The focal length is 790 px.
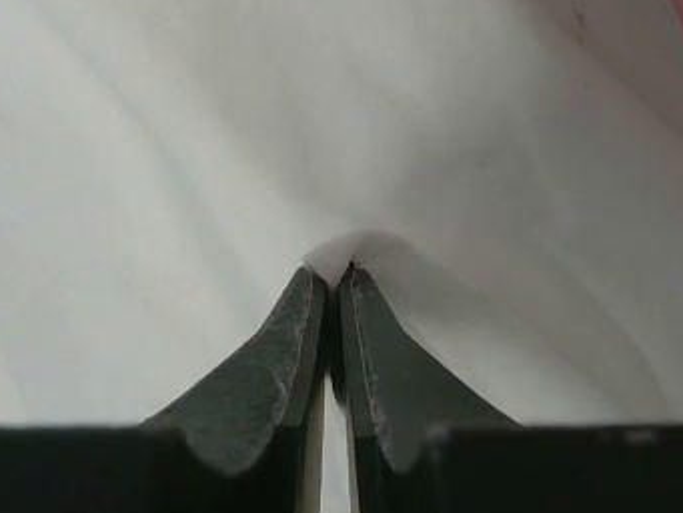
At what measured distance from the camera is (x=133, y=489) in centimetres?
3.4

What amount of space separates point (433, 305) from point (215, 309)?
0.220 feet

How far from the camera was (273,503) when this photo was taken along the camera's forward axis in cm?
4.8

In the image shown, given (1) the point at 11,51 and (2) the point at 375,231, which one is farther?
(1) the point at 11,51

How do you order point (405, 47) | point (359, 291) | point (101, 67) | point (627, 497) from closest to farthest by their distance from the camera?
point (627, 497) → point (359, 291) → point (405, 47) → point (101, 67)

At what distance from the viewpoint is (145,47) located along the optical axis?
19.1 centimetres

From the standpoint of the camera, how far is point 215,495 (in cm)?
4.3

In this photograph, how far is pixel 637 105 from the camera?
0.447 ft

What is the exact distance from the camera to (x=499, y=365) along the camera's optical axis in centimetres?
17.3

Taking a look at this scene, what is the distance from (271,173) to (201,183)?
0.93 inches

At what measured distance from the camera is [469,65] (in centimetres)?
14.9

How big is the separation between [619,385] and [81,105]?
15.4cm

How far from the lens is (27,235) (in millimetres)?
248

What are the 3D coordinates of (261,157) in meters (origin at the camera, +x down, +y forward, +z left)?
(-0.024, 0.186, 0.019)

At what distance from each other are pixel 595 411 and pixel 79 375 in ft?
0.551

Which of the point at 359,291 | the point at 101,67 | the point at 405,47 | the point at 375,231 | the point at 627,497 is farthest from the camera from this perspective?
the point at 101,67

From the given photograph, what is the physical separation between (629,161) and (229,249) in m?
0.104

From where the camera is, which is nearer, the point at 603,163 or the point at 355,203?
the point at 603,163

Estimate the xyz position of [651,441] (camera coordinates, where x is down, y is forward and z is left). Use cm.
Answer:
(0.8, 3.5, -1.3)

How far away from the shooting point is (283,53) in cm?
17.2

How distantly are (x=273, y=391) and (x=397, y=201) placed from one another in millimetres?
87

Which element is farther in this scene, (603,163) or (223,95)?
(223,95)

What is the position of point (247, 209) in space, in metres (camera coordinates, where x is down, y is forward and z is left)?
(-0.012, 0.195, 0.023)
